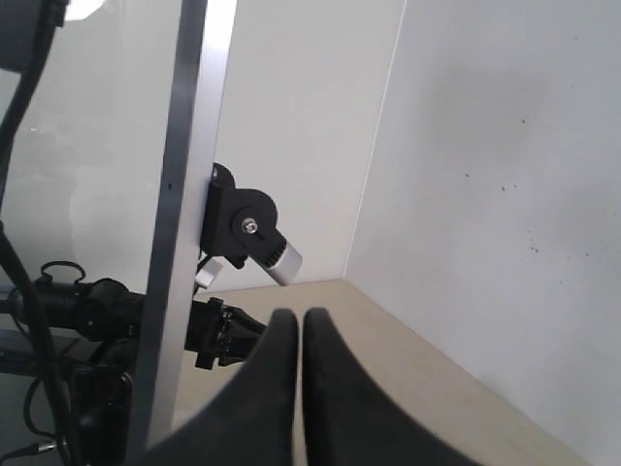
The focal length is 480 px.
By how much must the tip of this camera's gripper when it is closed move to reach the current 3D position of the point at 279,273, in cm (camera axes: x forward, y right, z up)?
(17.3, -1.7, -0.5)

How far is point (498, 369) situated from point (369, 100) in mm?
734

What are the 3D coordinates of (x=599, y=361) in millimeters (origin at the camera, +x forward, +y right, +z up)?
(841, 505, -259)

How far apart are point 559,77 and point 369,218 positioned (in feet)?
2.044

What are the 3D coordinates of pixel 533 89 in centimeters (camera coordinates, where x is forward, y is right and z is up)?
(95.5, 44.3, 24.3)

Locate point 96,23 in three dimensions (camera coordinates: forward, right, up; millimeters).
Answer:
(902, -397, 353)

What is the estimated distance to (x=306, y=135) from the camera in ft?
4.033

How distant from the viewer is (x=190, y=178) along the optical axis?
0.856 ft

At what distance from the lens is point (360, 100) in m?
1.284

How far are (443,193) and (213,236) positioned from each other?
95.6cm

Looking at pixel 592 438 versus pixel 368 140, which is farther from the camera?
pixel 368 140

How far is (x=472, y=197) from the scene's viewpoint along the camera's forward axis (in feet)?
3.533

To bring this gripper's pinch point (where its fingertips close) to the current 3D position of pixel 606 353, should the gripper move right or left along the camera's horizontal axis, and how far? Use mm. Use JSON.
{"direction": "right", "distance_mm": 513}

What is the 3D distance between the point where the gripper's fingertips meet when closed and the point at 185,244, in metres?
0.168

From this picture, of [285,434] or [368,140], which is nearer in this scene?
[285,434]

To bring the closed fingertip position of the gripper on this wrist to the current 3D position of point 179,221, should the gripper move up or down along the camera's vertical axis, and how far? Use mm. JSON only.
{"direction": "up", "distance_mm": 27}

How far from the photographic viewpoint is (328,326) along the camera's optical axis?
0.105m

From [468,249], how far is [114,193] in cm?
78.5

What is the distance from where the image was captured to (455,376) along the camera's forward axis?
106.9cm

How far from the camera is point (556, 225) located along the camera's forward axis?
91.1 centimetres

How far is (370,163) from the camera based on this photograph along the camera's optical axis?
54.32 inches

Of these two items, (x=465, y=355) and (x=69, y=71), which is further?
(x=465, y=355)

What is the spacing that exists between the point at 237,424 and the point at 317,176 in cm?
123.2

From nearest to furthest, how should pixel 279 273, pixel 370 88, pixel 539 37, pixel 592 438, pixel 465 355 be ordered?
pixel 279 273, pixel 592 438, pixel 539 37, pixel 465 355, pixel 370 88

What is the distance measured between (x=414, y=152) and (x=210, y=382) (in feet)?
2.403

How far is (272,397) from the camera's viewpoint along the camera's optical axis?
0.077 metres

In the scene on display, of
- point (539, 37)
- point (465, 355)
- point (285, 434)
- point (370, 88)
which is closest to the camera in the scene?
point (285, 434)
